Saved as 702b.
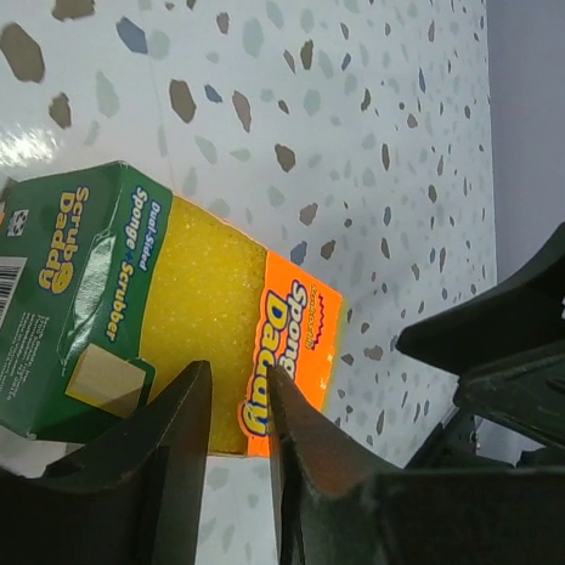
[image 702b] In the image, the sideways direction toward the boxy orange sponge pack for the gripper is left.
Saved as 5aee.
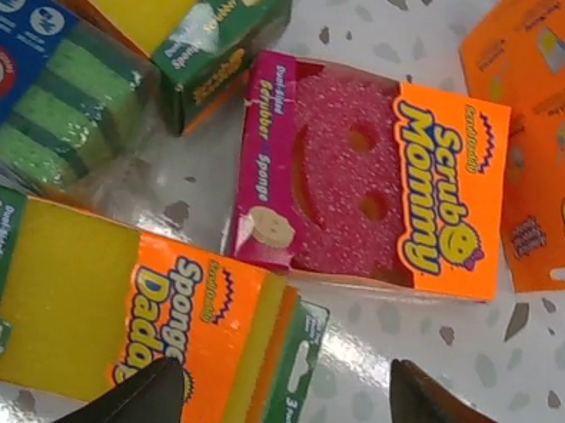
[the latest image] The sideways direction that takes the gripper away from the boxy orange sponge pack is left.
